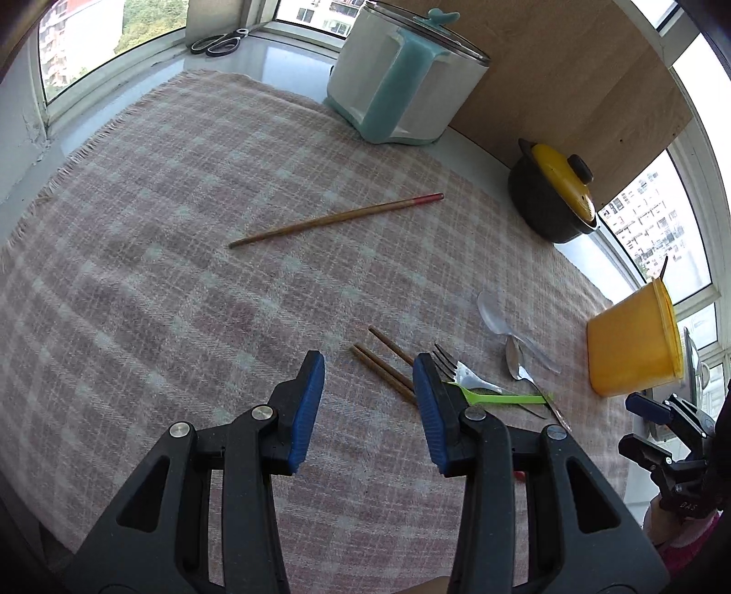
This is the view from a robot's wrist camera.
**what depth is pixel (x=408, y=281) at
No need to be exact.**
About 0.23m.

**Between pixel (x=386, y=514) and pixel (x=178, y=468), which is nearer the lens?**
Pixel (x=178, y=468).

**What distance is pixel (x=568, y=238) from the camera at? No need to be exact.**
About 0.34m.

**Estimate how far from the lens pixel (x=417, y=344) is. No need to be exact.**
About 0.21m.

